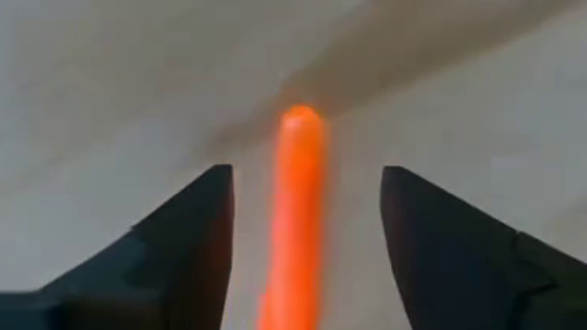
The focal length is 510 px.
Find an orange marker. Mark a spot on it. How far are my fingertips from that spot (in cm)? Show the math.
Where the fingertips would meet: at (316, 193), depth ≈ 11.0 cm
Orange marker: at (298, 227), depth ≈ 12.9 cm
Ahead = object depth − fingertip depth = 12.9 − 11.0 = 1.9 cm
Right of the fingertips ≈ -0.3 cm
Down from the fingertips ≈ 1.2 cm
Distance = √(ahead² + right² + down²) = √(1.9² + (-0.3)² + 1.2²) = 2.3 cm
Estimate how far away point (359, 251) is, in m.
0.137
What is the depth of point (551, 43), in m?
0.116
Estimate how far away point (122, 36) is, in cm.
10.7
